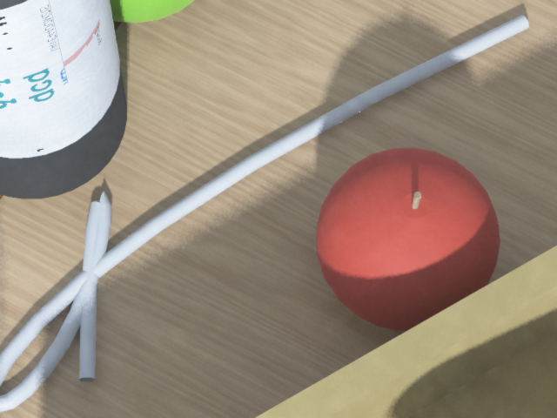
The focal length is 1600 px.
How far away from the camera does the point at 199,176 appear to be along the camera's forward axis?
0.653m

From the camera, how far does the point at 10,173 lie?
626 mm

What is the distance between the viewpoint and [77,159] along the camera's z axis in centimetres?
62.9

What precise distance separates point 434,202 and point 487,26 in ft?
0.429

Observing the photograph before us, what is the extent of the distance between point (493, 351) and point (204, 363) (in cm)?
11.3

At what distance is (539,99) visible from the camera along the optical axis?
669 mm

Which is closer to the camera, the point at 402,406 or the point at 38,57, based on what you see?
the point at 38,57

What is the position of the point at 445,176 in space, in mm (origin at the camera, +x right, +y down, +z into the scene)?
(61, -12, 588)

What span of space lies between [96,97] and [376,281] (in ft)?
0.414

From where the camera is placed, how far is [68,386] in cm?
61.8

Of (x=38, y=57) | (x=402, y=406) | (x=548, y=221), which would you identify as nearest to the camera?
(x=38, y=57)

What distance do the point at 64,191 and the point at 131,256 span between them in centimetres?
3.9

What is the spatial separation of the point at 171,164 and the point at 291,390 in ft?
0.353

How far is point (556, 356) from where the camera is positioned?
622 mm

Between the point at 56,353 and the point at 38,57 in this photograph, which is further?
the point at 56,353

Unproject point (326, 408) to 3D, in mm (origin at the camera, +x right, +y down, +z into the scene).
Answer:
(16, 67, 538)

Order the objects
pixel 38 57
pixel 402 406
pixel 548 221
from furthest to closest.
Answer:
pixel 548 221, pixel 402 406, pixel 38 57

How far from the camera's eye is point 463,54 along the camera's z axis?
0.671 meters

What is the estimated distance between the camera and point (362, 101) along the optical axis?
0.661 m

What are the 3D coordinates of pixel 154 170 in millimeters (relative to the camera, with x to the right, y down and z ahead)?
(-51, -16, 654)

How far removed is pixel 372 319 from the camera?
598 millimetres

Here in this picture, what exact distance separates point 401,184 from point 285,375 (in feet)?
0.304
